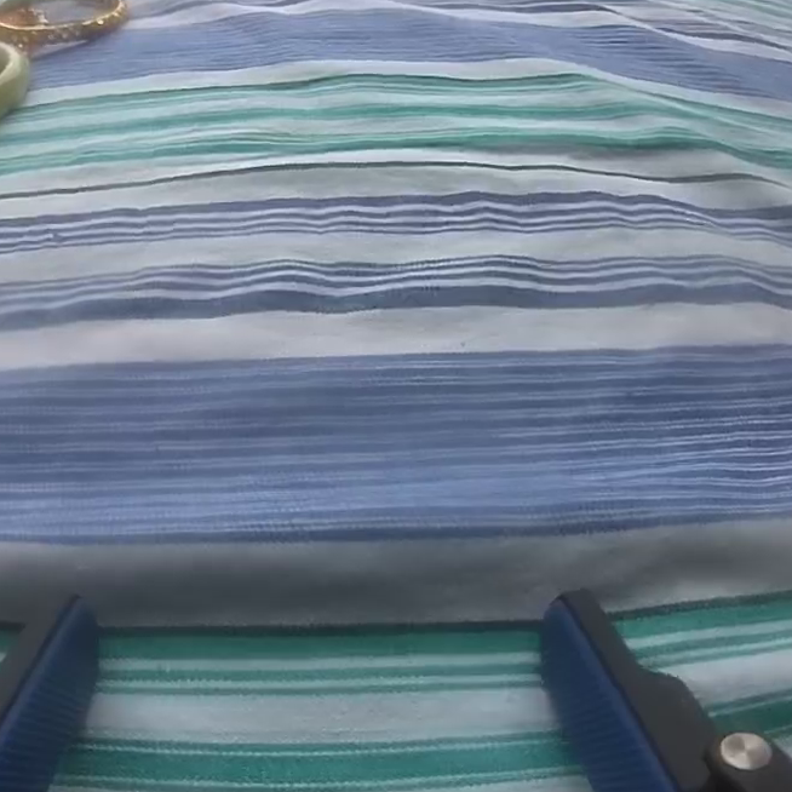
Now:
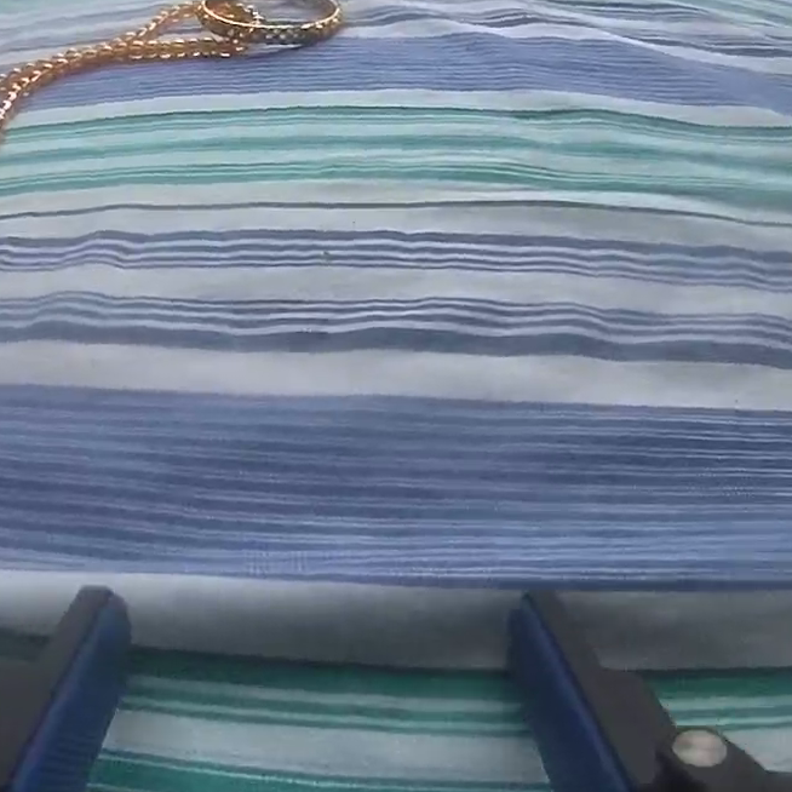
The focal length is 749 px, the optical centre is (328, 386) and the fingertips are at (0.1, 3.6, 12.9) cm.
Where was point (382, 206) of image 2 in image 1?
[121, 185]
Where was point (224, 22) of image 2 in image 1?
[8, 27]
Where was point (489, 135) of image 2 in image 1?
[241, 108]
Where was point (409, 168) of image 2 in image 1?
[156, 148]
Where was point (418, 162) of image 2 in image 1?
[165, 141]
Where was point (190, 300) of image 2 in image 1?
out of view
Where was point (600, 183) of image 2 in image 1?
[348, 143]
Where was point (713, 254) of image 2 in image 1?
[461, 201]
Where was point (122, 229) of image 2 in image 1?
out of view
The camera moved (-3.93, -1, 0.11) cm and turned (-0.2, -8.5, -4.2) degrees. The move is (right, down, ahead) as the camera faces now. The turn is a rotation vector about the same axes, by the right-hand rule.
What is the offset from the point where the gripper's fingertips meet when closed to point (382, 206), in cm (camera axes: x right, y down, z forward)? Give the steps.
Match in image 1: (121, 185)
Lens distortion: too large to triangulate
Depth ≈ 20.5 cm
Right of the camera = (x − centre x) × depth / focal length = (382 − 328) × 20.5 / 749 = 1.5 cm
Down from the camera = (y − centre y) × depth / focal length = (206 − 386) × 20.5 / 749 = -4.9 cm
From the fingertips = (right, down, depth) − fingertips = (1.5, -4.9, 20.5) − (0.1, 3.6, 12.9) = (1.4, -8.5, 7.6) cm
Is that point where the fingertips would close? no
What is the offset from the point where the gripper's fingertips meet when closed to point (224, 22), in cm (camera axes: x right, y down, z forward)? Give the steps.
Match in image 1: (8, 27)
Lens distortion: too large to triangulate
Depth ≈ 30.2 cm
Right of the camera ≈ -4.6 cm
Down from the camera ≈ -16.2 cm
From the fingertips = (right, down, depth) − fingertips = (-4.6, -16.2, 30.2) − (0.1, 3.6, 12.9) = (-4.7, -19.8, 17.3) cm
Is that point where the fingertips would close? no
